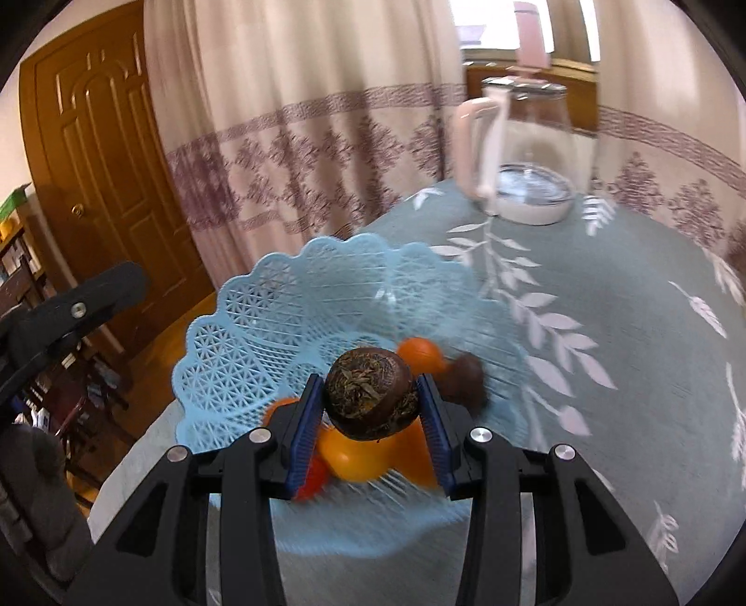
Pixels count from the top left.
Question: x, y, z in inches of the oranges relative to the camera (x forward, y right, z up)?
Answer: (5.4, -0.1, -3.1)

